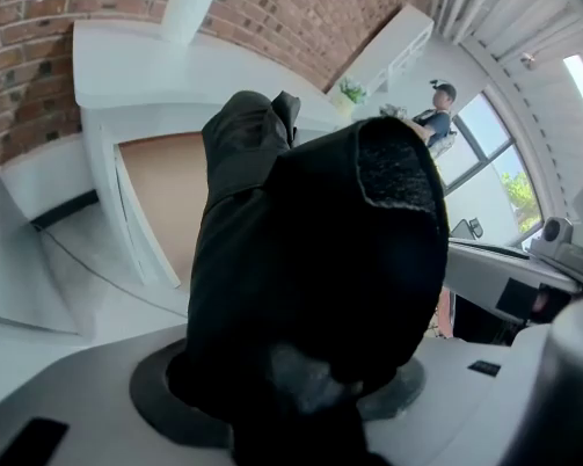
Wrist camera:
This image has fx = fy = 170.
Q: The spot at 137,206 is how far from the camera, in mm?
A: About 190 mm from the camera.
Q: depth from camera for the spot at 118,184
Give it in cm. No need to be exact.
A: Somewhere near 18 cm.
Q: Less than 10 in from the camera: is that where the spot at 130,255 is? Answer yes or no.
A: No.
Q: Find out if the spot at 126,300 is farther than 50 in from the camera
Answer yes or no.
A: No.
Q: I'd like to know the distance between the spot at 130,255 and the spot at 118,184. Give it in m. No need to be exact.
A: Best guess: 0.28 m.
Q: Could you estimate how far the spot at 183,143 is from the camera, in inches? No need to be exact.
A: Depth: 13 in.
